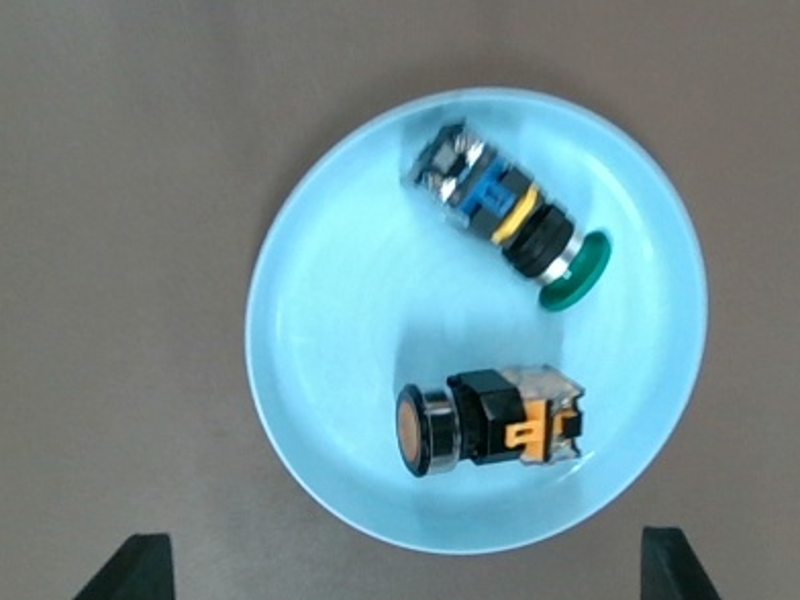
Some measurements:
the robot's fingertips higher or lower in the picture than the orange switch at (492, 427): lower
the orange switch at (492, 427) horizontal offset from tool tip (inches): right 0.8
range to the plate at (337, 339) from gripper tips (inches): 6.0
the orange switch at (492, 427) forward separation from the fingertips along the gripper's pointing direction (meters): 0.125
